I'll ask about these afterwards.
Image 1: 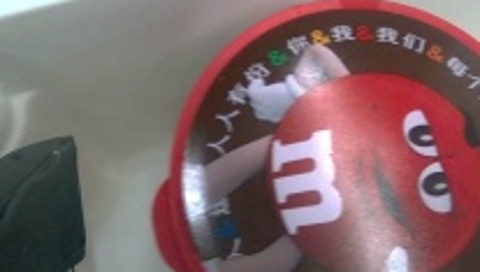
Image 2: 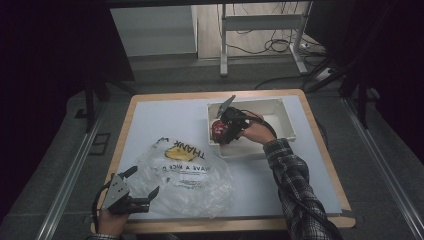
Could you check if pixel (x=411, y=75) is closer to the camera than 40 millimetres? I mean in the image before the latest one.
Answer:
Nope
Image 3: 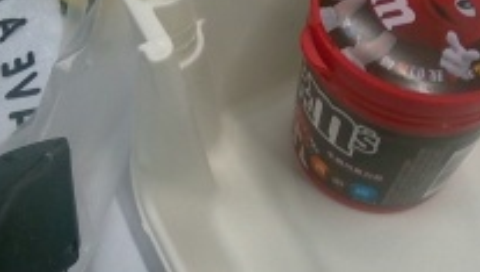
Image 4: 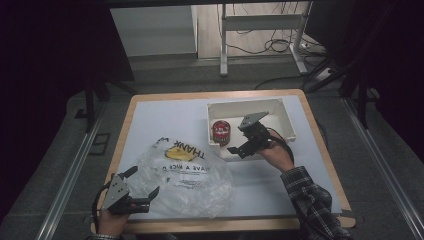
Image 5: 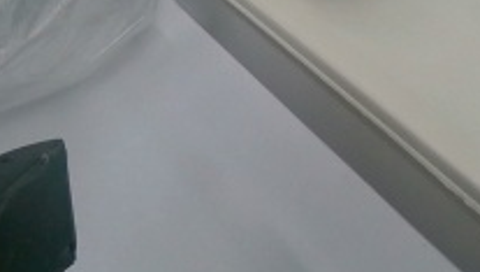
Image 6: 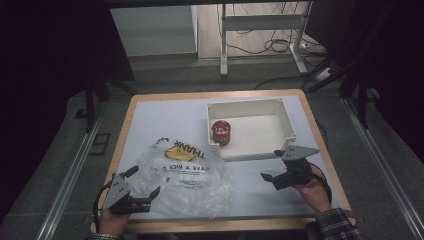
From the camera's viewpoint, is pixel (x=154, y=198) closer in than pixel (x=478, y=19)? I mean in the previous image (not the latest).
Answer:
Yep
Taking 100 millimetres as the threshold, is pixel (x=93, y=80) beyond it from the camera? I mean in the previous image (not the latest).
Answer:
Yep
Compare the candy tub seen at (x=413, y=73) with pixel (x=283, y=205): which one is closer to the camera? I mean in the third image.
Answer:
The candy tub seen at (x=413, y=73)
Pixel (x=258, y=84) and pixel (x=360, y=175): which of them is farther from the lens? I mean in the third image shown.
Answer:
Pixel (x=258, y=84)
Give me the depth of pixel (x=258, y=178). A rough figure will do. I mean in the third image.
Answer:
Roughly 192 millimetres
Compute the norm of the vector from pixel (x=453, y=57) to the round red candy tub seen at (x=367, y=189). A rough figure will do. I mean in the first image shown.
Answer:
Roughly 30 millimetres
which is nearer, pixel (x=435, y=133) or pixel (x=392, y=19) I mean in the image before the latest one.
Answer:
Pixel (x=435, y=133)
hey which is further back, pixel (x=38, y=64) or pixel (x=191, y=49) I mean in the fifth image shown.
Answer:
Pixel (x=191, y=49)
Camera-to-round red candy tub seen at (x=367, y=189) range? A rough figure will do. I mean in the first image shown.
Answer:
Roughly 79 millimetres
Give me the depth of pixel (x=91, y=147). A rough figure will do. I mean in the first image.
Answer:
Roughly 138 millimetres
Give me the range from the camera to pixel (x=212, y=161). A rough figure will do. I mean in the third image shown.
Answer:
Roughly 195 millimetres
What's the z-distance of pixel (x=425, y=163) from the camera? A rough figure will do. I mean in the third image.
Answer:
Roughly 151 millimetres
